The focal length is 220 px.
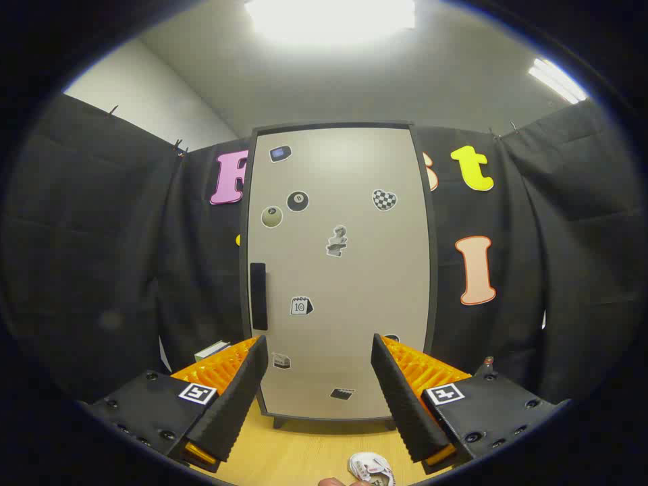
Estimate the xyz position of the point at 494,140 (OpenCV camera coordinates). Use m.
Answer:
(0.863, -0.614, 0.751)

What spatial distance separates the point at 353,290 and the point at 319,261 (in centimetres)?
8.5

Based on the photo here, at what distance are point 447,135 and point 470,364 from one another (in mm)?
1223

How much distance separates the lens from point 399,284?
0.374 meters

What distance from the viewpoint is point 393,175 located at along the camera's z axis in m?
0.405

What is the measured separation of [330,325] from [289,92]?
2.482 metres

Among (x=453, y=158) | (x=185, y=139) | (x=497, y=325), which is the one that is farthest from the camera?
(x=185, y=139)

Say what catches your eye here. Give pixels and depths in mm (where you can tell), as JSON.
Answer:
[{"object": "wooden floor", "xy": [292, 451]}, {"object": "dark vertical handle", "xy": [258, 295], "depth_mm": 382}, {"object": "shoe cabinet", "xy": [339, 271], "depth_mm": 392}, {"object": "small pale box", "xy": [212, 352]}, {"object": "small white shoe", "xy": [371, 468]}]

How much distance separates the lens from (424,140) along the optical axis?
85.5cm

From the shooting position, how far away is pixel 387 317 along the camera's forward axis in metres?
0.368

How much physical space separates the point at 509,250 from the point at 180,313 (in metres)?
1.460

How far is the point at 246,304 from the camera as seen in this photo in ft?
1.275

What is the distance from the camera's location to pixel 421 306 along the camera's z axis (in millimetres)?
362

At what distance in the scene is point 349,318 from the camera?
37.6 cm

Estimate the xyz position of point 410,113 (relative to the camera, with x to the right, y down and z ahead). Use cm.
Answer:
(95.0, -166.6, 191.1)

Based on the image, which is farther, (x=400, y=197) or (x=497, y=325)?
(x=497, y=325)

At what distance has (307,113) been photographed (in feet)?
6.861

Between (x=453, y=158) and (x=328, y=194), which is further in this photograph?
(x=453, y=158)
